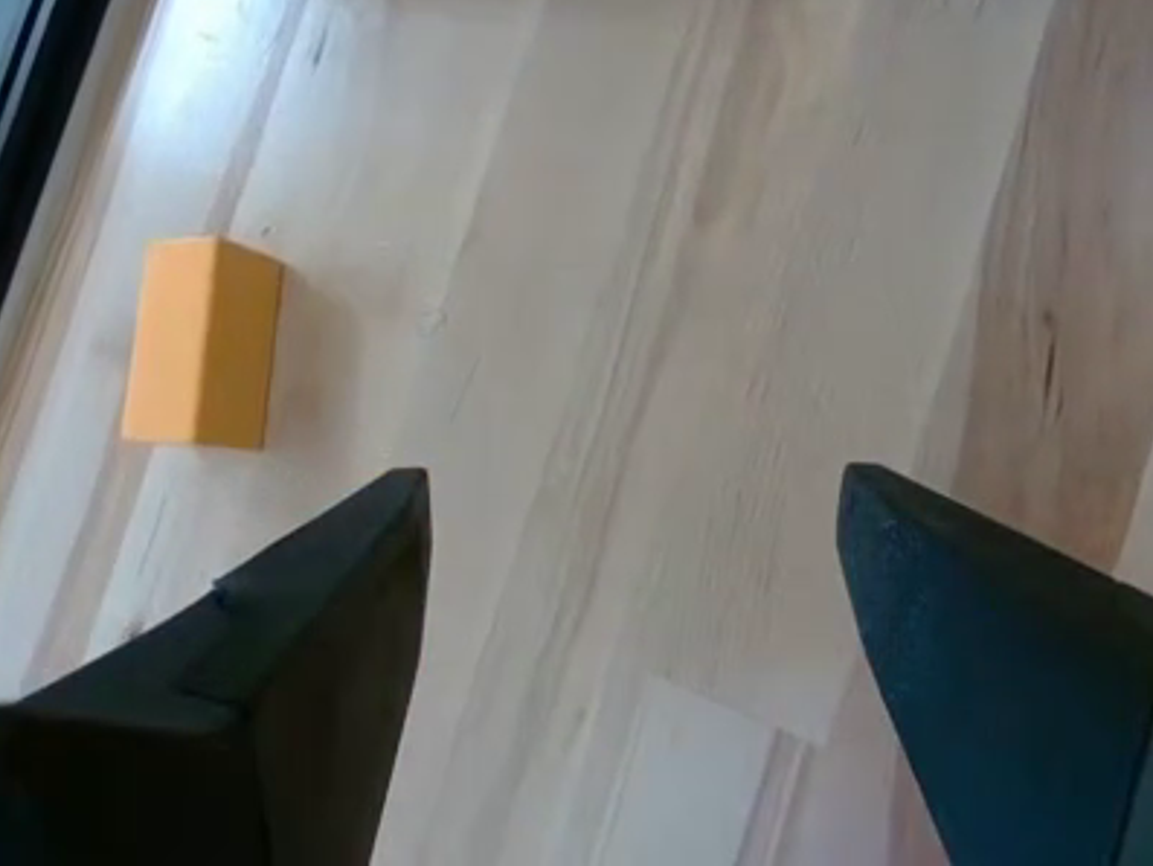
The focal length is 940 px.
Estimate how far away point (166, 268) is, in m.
0.280
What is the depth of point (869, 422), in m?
0.220
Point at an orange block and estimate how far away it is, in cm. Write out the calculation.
Location: (196, 402)
Opposite edges: (191, 444), (215, 239)
Span in the image = √((215 - 191)² + (444 - 239)²) = 206 px
True span ≈ 6.0 cm
Depth = focal length × true span / span in the image = 940 × 6.0 / 206 = 27.4 cm
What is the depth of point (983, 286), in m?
0.215
